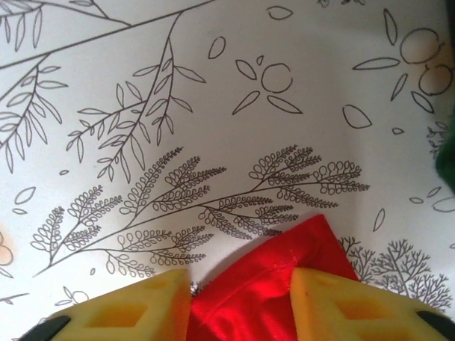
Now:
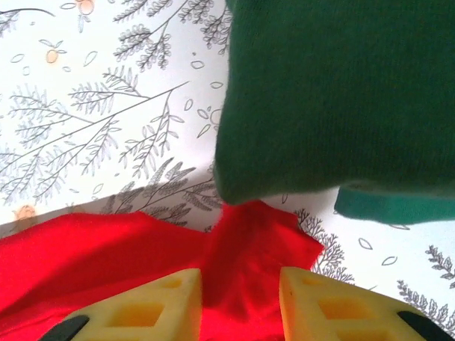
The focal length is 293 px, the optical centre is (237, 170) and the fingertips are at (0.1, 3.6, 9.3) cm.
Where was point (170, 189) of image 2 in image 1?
[175, 203]
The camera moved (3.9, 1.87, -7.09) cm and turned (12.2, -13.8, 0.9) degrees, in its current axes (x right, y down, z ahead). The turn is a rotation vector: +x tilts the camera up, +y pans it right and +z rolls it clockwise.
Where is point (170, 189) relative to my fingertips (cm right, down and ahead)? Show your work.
Match in image 1: (175, 203)
Lens distortion: small
Without the rotation = (175, 203) rotated by (-12.2, 13.8, -0.9) degrees = (247, 268)
Shift in y = 268 - 189 = 79 px
Pixels from centre = 268 - 170 = 98 px
Depth = (focal length * move down - pixels from centre * move ahead) / shift = (293 * 1.87 - 98 * (-7.09)) / 79 = (547.91 - (-694.82)) / 79 = 1242.73 / 79 = 15.7 cm
Right of the camera = (x - centre x) * depth / focal length = (170 - 237) * 15.7 / 293 = -3.6 cm
Down from the camera = (y - centre y) * depth / focal length = (189 - 170) * 15.7 / 293 = 1.0 cm
From the fingertips = (right, down, depth) - fingertips = (-3.6, 1.0, 15.7) - (0.1, 3.6, 9.3) = (-3.7, -2.6, 6.4) cm
Is that point where the fingertips would close? no
